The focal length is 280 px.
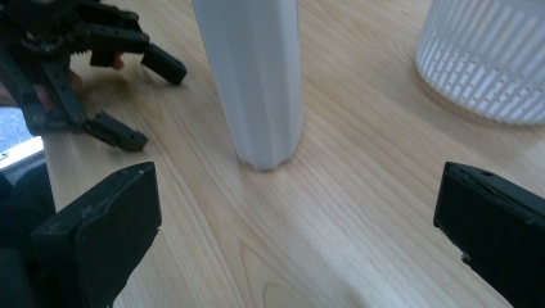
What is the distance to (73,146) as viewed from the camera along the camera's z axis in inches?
9.49

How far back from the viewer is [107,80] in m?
0.295

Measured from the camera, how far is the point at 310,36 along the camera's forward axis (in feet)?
1.002

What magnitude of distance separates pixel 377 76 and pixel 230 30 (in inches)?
6.94

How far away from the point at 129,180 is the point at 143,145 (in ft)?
0.535

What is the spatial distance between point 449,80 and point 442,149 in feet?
0.183

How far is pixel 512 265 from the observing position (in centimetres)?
6.2

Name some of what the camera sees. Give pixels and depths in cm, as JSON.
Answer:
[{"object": "bottle", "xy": [251, 77], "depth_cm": 14.4}, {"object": "basket", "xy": [489, 58], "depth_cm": 18.3}]

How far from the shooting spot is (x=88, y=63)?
31.7cm

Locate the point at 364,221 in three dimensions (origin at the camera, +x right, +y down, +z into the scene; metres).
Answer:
(0.059, 0.043, 0.177)

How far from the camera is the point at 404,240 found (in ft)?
0.550

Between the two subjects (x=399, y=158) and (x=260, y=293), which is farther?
(x=399, y=158)

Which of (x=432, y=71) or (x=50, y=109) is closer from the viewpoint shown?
(x=50, y=109)

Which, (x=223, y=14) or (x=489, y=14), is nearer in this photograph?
(x=223, y=14)

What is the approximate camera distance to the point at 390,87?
246 millimetres

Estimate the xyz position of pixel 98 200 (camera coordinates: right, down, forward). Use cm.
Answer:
(-3.8, 1.0, 6.1)

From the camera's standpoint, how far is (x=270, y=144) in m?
0.184

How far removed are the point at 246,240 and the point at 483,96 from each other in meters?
0.197
